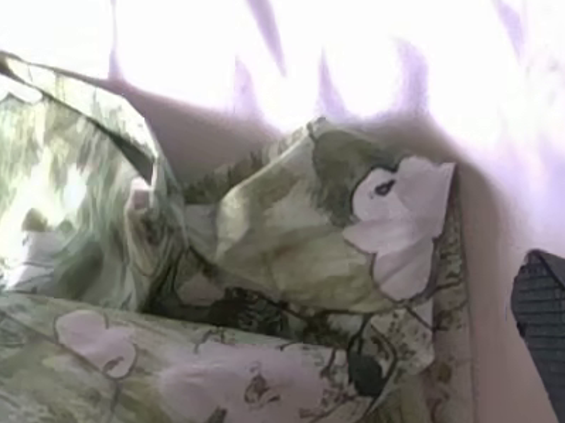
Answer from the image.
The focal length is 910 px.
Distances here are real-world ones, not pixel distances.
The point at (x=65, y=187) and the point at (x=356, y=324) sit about 13.1 cm from each other.
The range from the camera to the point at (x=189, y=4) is 36.8 cm.
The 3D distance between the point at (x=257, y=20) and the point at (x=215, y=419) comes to 15.1 cm.
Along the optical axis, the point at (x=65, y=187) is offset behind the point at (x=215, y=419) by 7.1 cm.
